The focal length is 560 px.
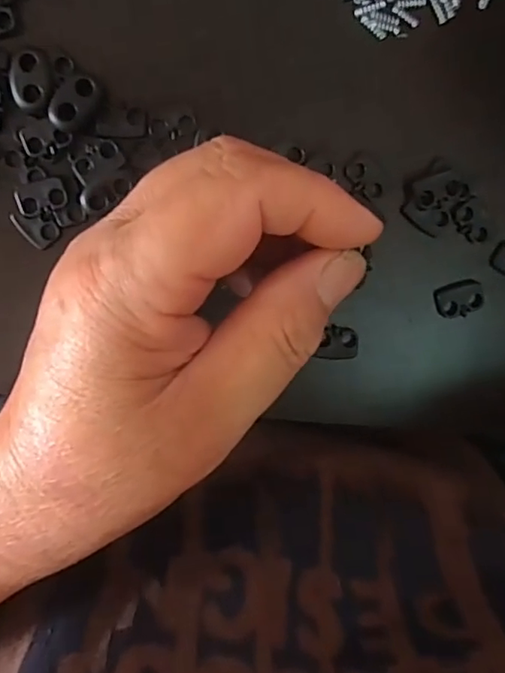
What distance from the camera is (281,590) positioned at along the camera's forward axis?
20.8 cm

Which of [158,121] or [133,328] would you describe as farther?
[158,121]

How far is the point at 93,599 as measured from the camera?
0.193 metres

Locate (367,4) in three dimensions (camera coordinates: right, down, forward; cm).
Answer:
(4.2, -12.1, 19.7)

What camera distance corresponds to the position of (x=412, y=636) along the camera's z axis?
21.1 cm

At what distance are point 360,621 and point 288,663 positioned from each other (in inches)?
1.25

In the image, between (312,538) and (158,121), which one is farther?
(312,538)

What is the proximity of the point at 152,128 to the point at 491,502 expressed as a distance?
0.221 metres

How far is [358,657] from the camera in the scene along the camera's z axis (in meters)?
0.208

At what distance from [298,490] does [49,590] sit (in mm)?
98

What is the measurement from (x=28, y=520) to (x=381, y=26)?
19.9 cm

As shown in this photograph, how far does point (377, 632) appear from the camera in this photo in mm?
214

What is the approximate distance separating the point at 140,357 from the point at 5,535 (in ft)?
0.214

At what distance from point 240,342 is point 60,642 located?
114 millimetres

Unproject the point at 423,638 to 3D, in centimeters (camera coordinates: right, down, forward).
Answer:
(5.7, 10.2, 21.0)

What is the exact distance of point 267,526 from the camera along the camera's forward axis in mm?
216

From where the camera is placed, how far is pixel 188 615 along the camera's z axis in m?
0.186

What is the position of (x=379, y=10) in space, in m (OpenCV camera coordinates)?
(0.046, -0.119, 0.198)

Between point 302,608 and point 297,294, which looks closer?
point 297,294

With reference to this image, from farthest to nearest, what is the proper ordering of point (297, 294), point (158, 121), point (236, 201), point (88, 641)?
point (158, 121)
point (88, 641)
point (297, 294)
point (236, 201)

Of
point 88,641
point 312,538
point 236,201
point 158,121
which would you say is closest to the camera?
point 236,201

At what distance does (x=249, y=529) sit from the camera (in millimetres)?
214

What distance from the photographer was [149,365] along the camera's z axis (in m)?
0.129
